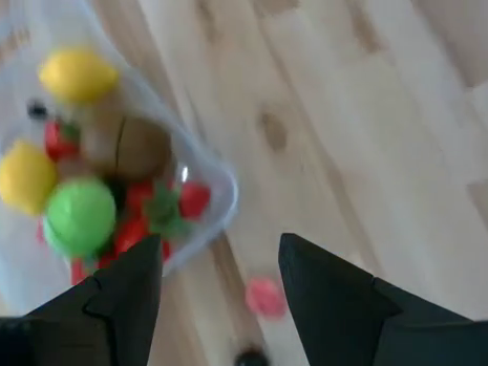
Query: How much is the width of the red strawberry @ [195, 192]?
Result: 2.2 centimetres
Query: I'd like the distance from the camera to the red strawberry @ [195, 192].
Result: 23.9 centimetres
